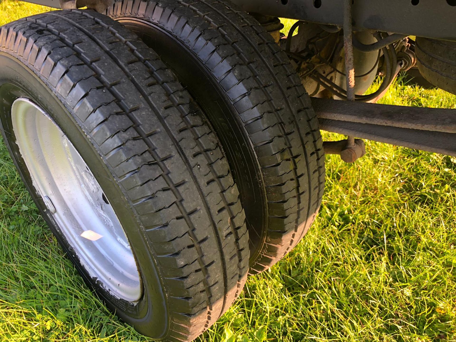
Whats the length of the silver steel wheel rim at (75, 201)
42.0 cm.
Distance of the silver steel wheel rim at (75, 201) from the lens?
115.7 cm.
